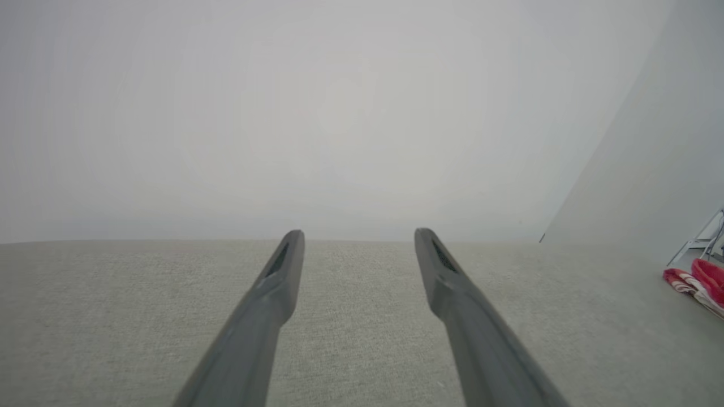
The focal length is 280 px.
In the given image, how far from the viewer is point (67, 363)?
0.571 feet

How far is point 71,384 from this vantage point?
16.3 cm

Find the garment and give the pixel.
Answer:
(699, 282)
